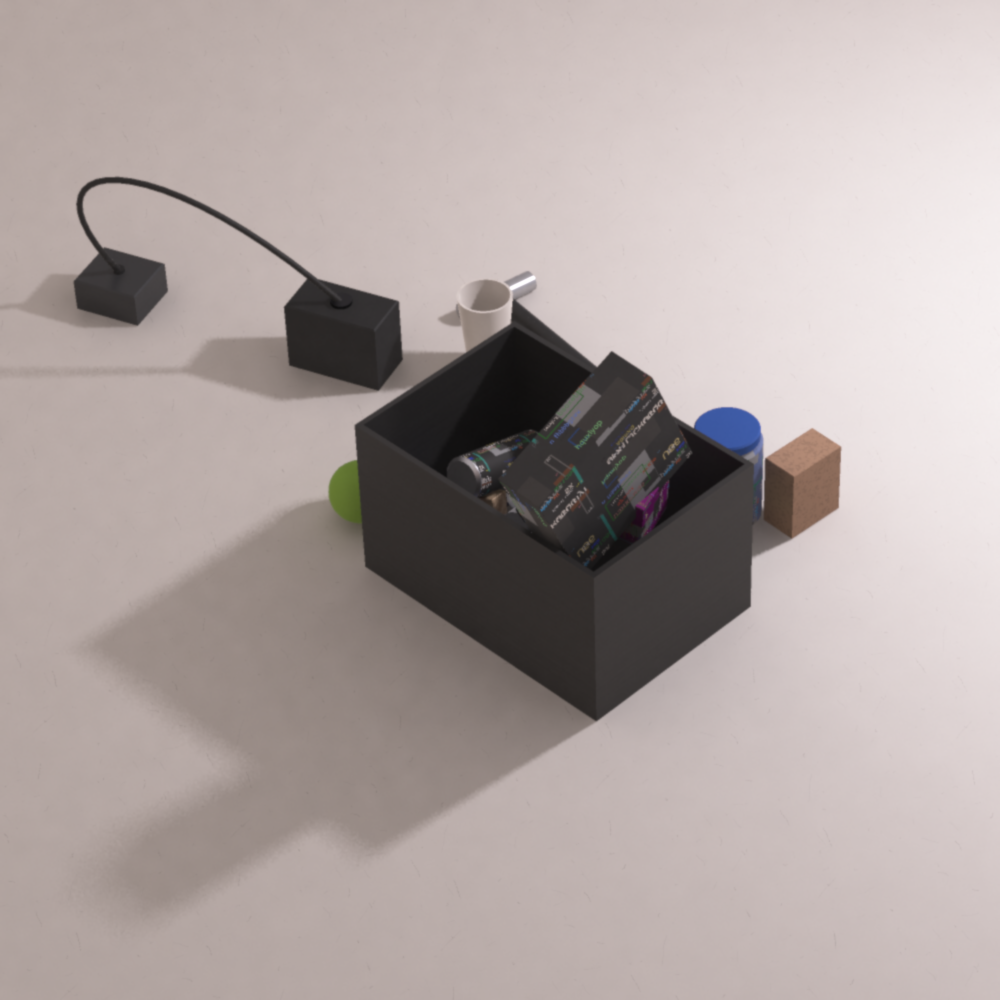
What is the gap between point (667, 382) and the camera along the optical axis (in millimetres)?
4426

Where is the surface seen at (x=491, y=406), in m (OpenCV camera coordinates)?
(-0.010, -0.112, 4.209)

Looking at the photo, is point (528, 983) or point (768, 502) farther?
point (768, 502)

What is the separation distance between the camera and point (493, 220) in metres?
4.692

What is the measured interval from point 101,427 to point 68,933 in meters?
0.839

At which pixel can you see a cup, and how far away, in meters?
(483,309), 4.440 meters

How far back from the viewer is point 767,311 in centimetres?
452.8

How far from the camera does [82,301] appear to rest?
4.560 meters

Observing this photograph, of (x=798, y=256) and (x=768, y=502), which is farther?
(x=798, y=256)

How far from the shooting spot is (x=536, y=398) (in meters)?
4.209

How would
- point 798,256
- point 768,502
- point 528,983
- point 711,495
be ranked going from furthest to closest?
1. point 798,256
2. point 768,502
3. point 711,495
4. point 528,983

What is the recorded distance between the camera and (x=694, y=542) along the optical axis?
3953 mm

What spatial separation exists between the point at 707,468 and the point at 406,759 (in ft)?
1.571

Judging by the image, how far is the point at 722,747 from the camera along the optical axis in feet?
12.933

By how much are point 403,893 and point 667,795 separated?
1.048ft

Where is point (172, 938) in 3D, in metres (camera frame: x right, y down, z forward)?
(-0.348, 0.467, 3.754)

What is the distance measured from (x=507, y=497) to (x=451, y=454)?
0.145 metres

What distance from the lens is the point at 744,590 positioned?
160.81 inches
